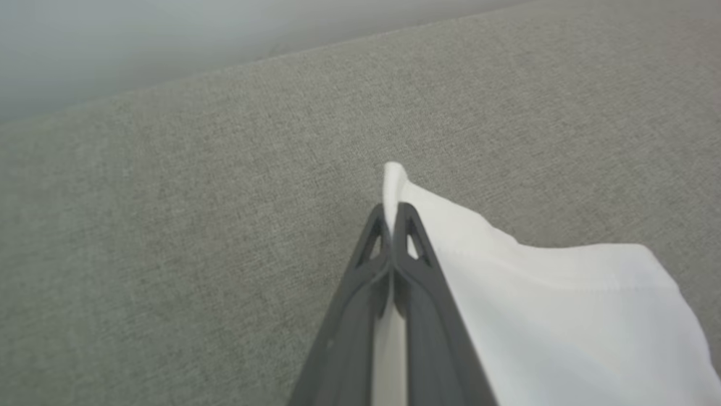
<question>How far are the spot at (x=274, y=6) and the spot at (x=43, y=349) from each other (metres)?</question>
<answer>about 0.252 m</answer>
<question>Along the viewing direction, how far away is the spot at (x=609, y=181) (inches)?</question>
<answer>about 6.0 in</answer>
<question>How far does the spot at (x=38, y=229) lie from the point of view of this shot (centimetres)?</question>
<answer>about 13.6 cm</answer>
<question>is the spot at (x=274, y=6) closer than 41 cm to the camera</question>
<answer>yes</answer>
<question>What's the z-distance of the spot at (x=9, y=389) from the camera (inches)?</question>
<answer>about 4.4 in</answer>
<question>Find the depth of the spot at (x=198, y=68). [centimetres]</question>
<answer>about 29.2 cm</answer>
